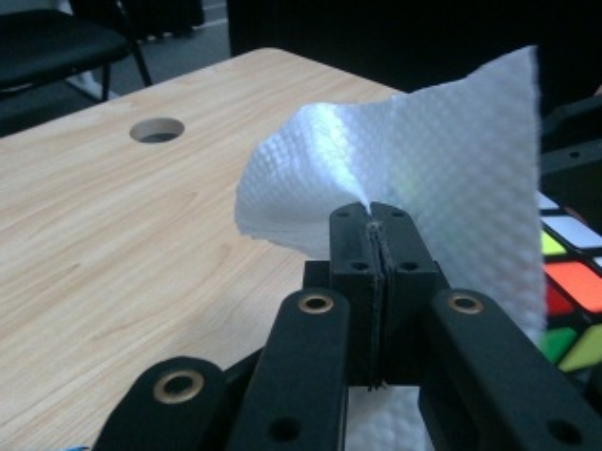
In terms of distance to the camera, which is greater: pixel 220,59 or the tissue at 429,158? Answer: Pixel 220,59 is further.
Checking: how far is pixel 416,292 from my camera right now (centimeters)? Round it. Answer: About 8cm from the camera.
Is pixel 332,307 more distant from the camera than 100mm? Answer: Nope.
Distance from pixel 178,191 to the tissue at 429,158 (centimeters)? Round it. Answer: Roughly 26cm in a straight line.
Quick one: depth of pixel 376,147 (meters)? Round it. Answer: 0.13m from the camera.
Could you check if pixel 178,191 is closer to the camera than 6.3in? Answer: Nope.
